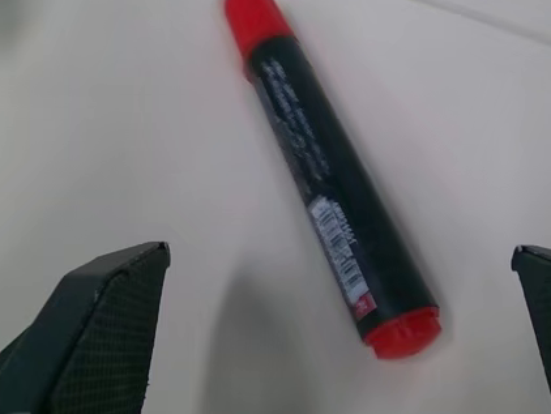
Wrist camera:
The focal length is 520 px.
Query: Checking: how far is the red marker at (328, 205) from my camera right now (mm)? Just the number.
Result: 125
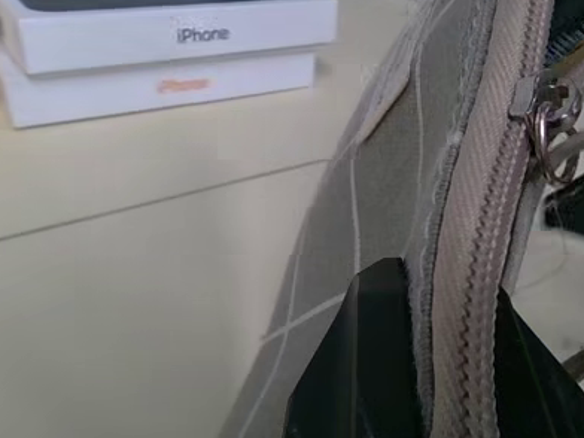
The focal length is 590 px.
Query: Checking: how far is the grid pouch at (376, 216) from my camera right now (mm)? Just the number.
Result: 120
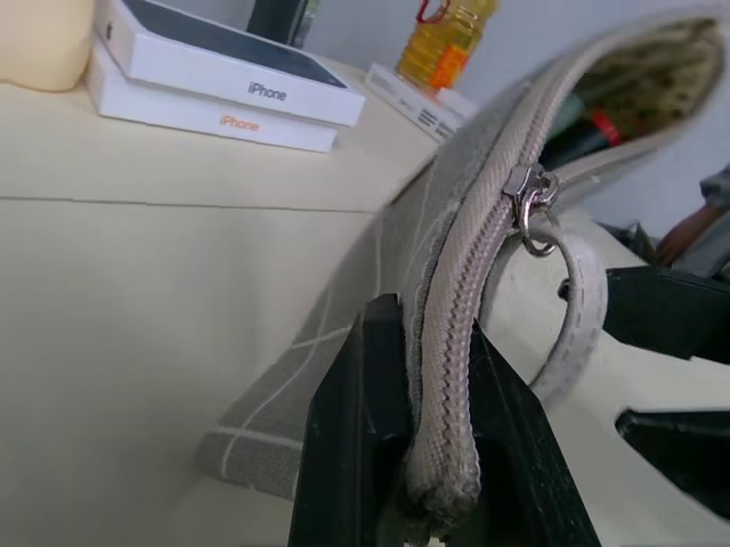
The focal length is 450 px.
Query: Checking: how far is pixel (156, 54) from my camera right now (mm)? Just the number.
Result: 262
